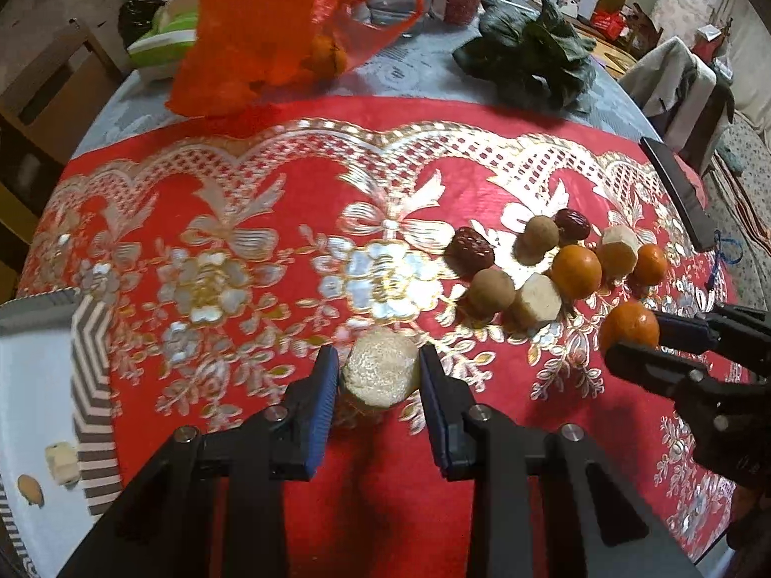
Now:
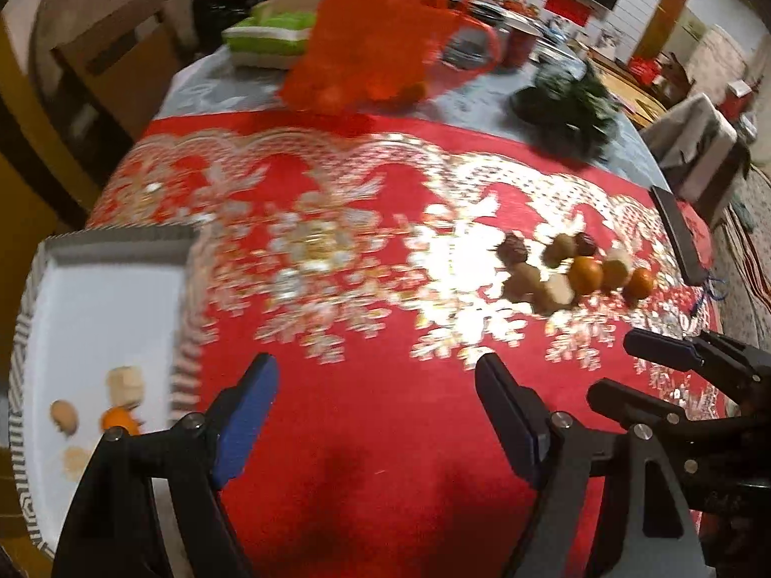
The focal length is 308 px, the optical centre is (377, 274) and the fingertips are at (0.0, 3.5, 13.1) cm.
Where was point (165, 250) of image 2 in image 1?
[63, 315]
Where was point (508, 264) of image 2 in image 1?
[462, 272]
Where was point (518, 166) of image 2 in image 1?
[470, 133]
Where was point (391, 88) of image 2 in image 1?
[289, 64]
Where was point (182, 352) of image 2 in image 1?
[83, 436]
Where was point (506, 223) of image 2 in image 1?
[457, 213]
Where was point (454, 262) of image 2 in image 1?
[382, 282]
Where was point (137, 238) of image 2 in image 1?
[41, 306]
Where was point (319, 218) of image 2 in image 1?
[208, 250]
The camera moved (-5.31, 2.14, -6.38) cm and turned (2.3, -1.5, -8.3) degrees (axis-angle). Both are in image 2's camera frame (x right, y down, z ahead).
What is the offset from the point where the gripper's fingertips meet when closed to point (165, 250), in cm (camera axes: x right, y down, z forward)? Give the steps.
Same point in image 1: (63, 315)
Lens distortion: too large to triangulate
Estimated depth ≈ 20.3 cm
Right of the camera ≈ -17.0 cm
Down from the camera ≈ -1.9 cm
Offset = (right, down, depth) - fingertips = (-17.0, -1.9, 20.3) - (0.0, 3.5, 13.1) = (-17.0, -5.4, 7.2) cm
Between the fingers? no
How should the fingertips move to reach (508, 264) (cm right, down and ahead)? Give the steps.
Same point in image 1: (462, 272)
Lens distortion: too large to triangulate
Estimated depth ≈ 23.7 cm
Right of the camera ≈ 10.8 cm
Down from the camera ≈ -0.8 cm
Offset = (right, down, depth) - fingertips = (10.8, -0.8, 23.7) - (0.0, 3.5, 13.1) = (10.8, -4.3, 10.6) cm
Between the fingers? no
